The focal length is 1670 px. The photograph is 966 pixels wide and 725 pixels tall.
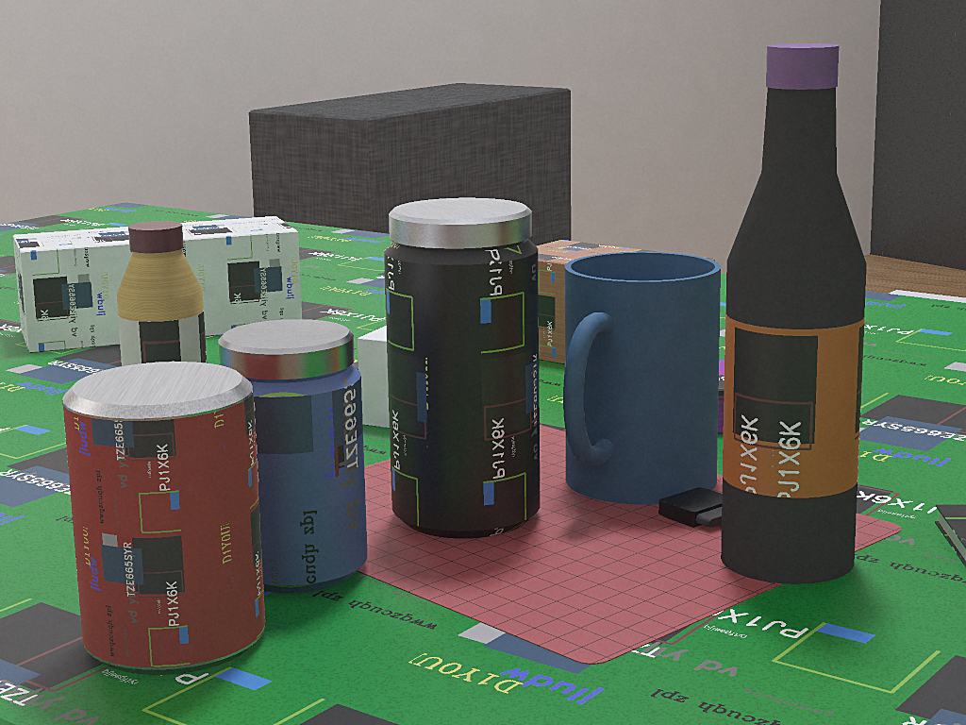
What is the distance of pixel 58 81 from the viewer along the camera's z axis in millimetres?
3070

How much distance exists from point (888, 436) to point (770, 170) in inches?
11.27

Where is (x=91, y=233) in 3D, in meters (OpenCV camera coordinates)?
(-0.286, -0.094, 1.215)

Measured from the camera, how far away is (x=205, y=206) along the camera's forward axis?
130.22 inches

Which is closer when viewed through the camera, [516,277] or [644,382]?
[516,277]

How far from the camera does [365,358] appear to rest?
3.185 feet

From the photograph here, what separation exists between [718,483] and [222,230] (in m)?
0.50

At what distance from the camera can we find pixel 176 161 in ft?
10.66

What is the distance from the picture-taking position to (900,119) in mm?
4477

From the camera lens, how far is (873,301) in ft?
4.21

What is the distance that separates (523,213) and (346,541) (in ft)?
0.56

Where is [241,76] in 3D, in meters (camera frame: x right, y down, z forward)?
(-0.478, -0.566, 3.305)

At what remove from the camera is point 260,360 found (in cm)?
70.4

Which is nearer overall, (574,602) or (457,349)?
(574,602)

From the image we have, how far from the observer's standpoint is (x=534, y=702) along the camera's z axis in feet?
2.05

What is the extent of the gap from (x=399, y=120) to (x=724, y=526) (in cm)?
199.1

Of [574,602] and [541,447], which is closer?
[574,602]
